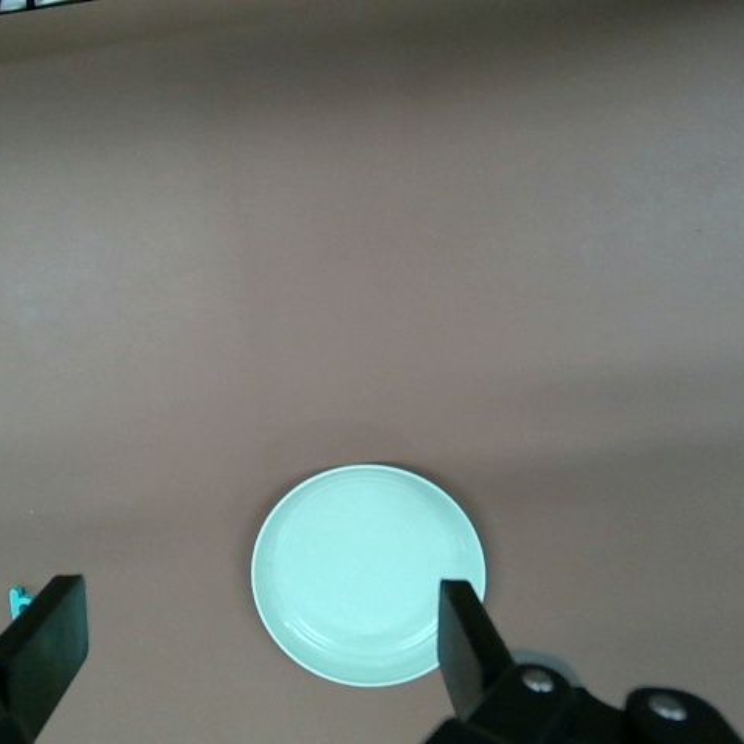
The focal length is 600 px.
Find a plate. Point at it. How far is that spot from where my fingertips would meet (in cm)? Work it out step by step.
Where the fingertips would meet: pixel (268, 592), depth ≈ 16.4 cm
Plate: pixel (354, 554), depth ≈ 52.7 cm
Forward = object depth - fingertip depth = 52.7 - 16.4 = 36.3 cm
Right of the fingertips ≈ 5.2 cm
Down from the fingertips ≈ 9.8 cm
Distance = sqrt(forward^2 + right^2 + down^2) = sqrt(36.3^2 + 5.2^2 + 9.8^2) = 38.0 cm
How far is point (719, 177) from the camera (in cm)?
47.3
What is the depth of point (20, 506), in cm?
55.0
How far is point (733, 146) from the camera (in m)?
0.470
